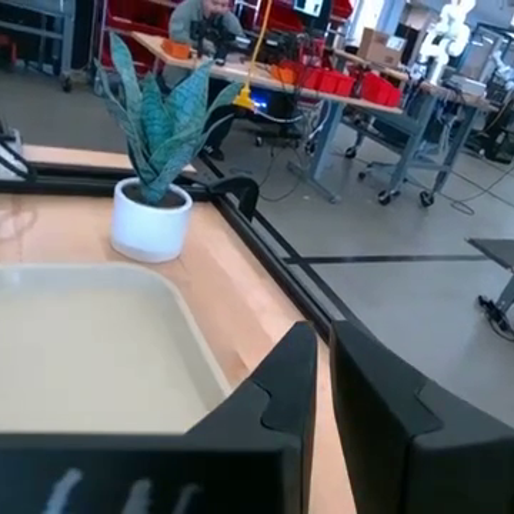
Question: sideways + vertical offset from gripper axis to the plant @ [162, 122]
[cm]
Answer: left by 13.7, up by 1.9

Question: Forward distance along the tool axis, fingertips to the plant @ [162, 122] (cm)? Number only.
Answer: 42.6

